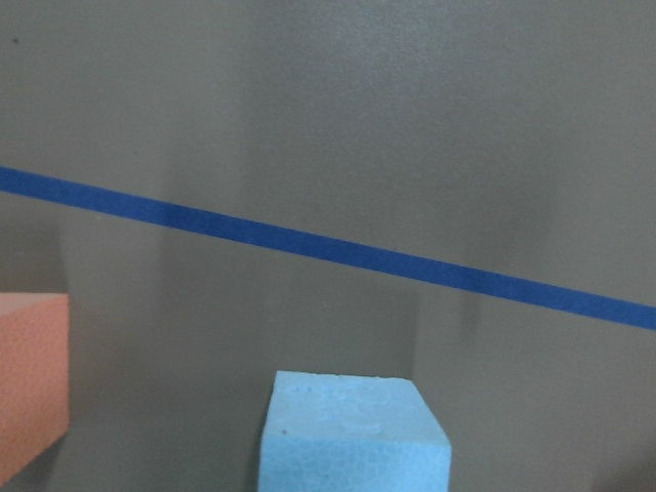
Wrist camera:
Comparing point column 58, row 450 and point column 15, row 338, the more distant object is point column 58, row 450.
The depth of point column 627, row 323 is 8.1 in.
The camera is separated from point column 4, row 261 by 7.9 in.
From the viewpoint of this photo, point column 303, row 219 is 7.9 in away.
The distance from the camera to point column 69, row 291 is 7.9 in.
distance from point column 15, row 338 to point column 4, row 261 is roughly 2.0 in
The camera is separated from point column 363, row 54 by 7.7 in.
